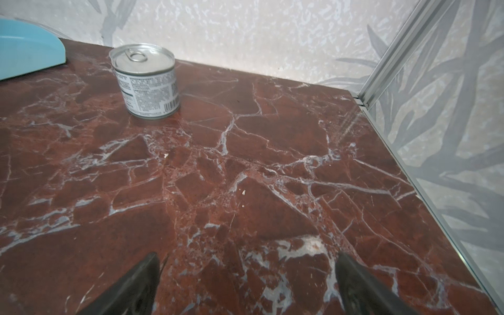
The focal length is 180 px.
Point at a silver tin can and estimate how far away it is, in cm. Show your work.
Pixel: (147, 84)
Edge pixels: (140, 43), (148, 118)
Size in pixels = sqrt((148 - 140)^2 + (118 - 43)^2) = 75 px
Physical size ≈ 9.7 cm
Depth = focal length * physical size / size in pixels = 180 * 9.7 / 75 = 23.3 cm
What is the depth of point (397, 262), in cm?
18.4
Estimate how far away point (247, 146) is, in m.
0.248
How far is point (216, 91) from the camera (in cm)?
31.7
